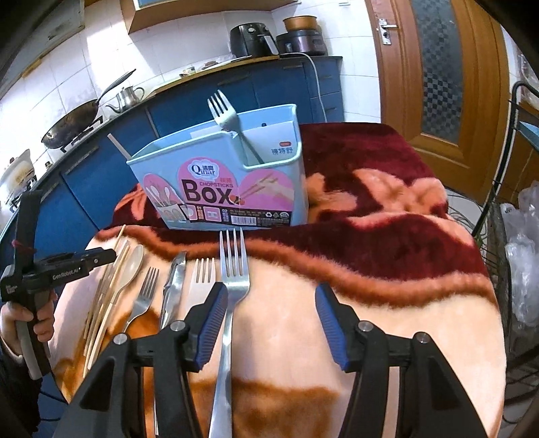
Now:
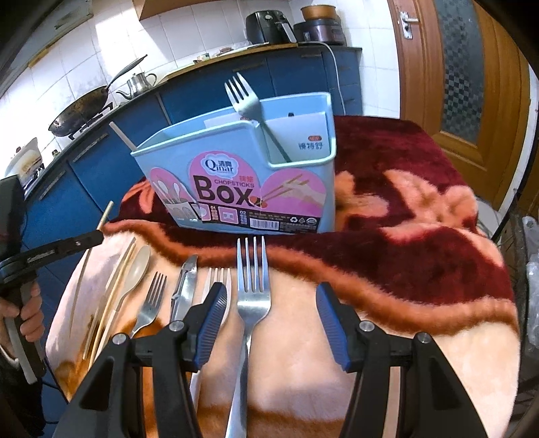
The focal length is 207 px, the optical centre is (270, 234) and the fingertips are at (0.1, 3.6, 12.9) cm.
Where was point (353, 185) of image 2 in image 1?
[323, 183]
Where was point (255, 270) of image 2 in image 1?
[235, 259]
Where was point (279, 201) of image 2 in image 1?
[254, 198]
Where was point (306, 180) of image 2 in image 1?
[275, 178]
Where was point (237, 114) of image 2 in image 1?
[218, 126]
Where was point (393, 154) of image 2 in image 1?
[362, 154]
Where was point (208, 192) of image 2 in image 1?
[194, 194]
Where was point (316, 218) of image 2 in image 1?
[288, 212]
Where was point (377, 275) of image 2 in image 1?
[344, 257]
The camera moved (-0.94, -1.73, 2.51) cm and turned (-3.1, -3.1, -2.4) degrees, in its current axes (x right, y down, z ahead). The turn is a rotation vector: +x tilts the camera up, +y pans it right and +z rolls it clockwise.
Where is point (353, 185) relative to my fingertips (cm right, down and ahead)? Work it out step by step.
Match in image 1: (323, 183)
Lens distortion: too large to triangulate
Depth by eye ≈ 21.2 cm
Right of the camera ≈ 9.2 cm
Down from the camera ≈ -5.4 cm
Offset = (right, down, depth) - fingertips = (9.2, -5.4, 21.2) - (0.1, 3.6, 12.9) = (9.1, -9.0, 8.3) cm
If I closed now, would that point be between the fingertips? no
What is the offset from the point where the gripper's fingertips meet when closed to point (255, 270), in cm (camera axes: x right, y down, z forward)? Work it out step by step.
Match in image 1: (235, 259)
Lens distortion: small
Without the rotation = (235, 259) rotated by (3.1, 3.1, 2.4) degrees = (246, 246)
Shift in y = 246 - 270 = -24 px
Pixels from centre = 246 - 234 = 12 px
Depth = (focal length · move down - pixels from centre · move ahead) / shift = (207 · (-1.73) - 12 · 2.51) / (-24) = (-358.11 - 30.12) / (-24) = -388.23 / (-24) = 16.2 cm
Right of the camera = (x - centre x) · depth / focal length = (255 - 270) · 16.2 / 207 = -1.2 cm
Down from the camera = (y - centre y) · depth / focal length = (270 - 234) · 16.2 / 207 = 2.8 cm
Offset = (right, down, depth) - fingertips = (-1.2, 2.8, 16.2) - (0.1, 3.6, 12.9) = (-1.3, -0.8, 3.3) cm
If I closed now, would that point be between the fingertips? no
